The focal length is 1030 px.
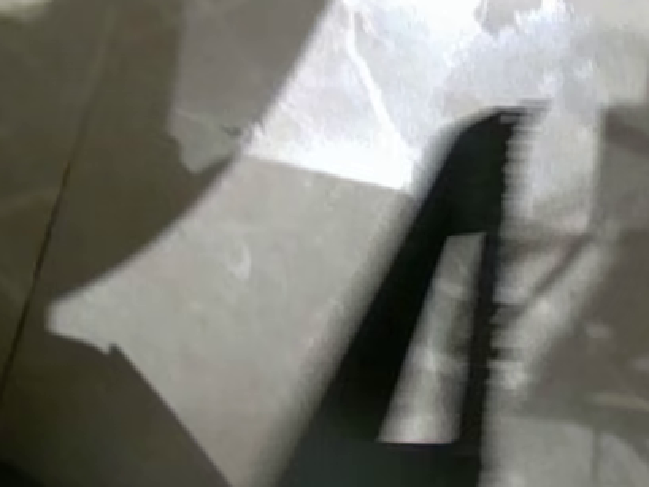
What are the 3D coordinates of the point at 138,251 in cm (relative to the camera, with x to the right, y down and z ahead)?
(-9.5, 0.3, 57.6)

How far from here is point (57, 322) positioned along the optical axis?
59.6 centimetres

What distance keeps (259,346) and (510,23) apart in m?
0.22

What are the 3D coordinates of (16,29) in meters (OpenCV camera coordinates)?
(-0.151, -0.109, 0.559)

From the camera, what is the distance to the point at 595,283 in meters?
0.53

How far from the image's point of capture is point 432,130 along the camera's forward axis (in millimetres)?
523

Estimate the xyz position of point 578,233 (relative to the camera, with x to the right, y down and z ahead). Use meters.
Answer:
(0.130, -0.005, 0.522)

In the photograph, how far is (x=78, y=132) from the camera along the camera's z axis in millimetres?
566

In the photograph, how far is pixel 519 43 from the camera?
50.2 cm

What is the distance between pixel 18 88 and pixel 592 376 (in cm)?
33.3

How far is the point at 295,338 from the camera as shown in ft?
1.87

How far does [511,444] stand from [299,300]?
139 mm

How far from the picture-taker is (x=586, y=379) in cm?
54.2

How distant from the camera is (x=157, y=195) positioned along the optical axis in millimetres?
566

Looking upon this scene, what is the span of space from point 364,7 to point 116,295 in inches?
8.06

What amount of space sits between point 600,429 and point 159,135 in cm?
28.0

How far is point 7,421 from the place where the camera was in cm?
61.6
